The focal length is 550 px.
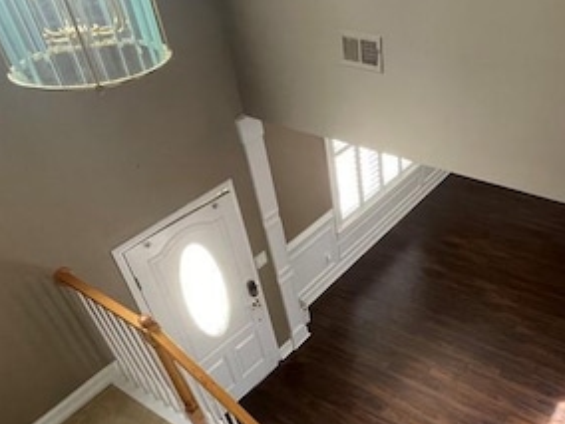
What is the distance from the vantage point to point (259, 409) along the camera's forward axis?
4.49 metres

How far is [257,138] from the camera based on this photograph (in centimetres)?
417

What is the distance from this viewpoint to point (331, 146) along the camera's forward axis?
5.15 meters

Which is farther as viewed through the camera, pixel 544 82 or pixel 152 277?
pixel 152 277

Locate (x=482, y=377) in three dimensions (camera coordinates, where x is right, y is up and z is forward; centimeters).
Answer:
(172, -142, 432)

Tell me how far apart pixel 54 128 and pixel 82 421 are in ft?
5.68

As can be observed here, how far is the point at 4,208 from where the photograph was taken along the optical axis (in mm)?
3086

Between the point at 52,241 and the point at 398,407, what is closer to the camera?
the point at 52,241

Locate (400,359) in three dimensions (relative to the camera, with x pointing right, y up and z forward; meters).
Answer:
(1.07, -1.33, 4.67)

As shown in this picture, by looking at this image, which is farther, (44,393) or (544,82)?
(44,393)

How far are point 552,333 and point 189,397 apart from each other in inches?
130

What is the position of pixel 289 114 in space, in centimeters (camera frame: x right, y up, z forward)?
(9, 61, 375)

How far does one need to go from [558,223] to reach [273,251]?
3586 mm

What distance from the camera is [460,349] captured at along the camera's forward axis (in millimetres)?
4631

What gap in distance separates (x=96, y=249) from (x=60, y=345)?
0.59m

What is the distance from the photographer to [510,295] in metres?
5.11

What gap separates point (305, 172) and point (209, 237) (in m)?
1.18

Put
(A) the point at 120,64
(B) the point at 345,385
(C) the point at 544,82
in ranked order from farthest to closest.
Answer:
(B) the point at 345,385 > (C) the point at 544,82 > (A) the point at 120,64

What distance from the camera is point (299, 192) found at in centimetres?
490

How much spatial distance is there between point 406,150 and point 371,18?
0.73 meters

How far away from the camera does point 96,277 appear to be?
140 inches

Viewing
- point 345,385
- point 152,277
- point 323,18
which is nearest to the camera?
point 323,18

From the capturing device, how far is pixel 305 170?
4884 mm
